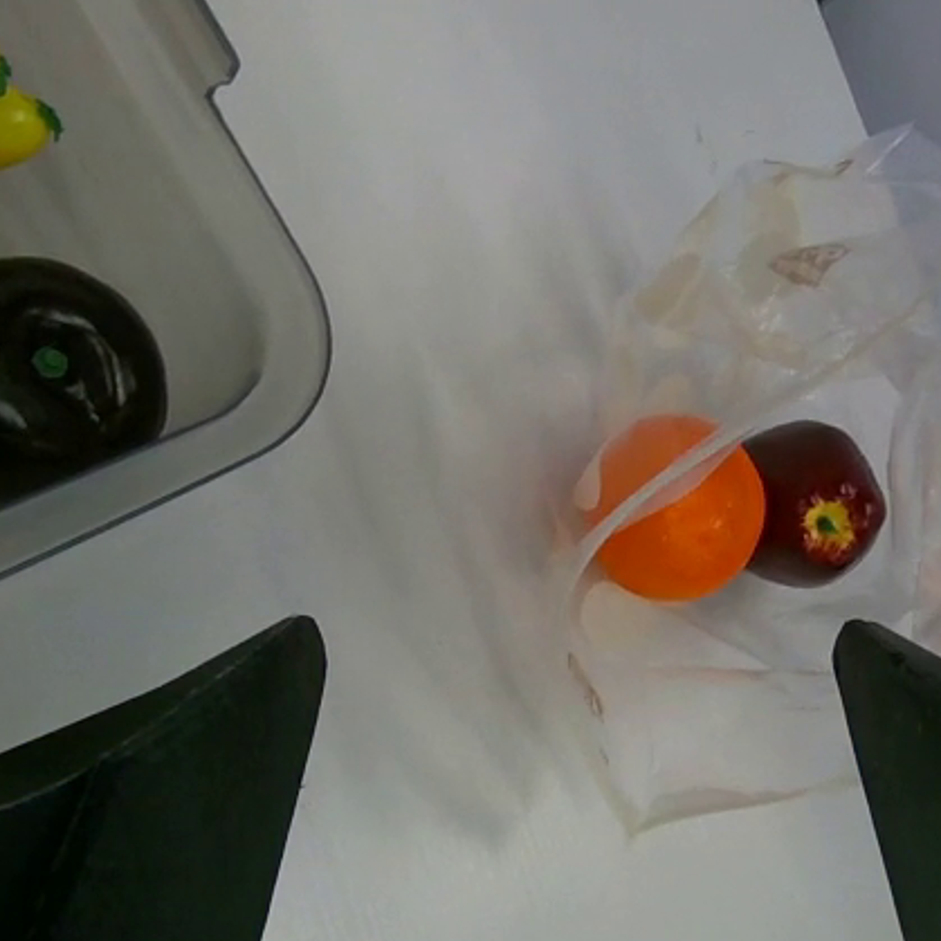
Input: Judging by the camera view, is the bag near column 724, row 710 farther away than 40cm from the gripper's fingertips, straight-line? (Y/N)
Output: N.
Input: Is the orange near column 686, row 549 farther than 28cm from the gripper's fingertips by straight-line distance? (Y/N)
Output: N.
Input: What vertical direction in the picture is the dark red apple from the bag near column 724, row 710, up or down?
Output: Up.
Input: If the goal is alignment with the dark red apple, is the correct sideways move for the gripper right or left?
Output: Right.
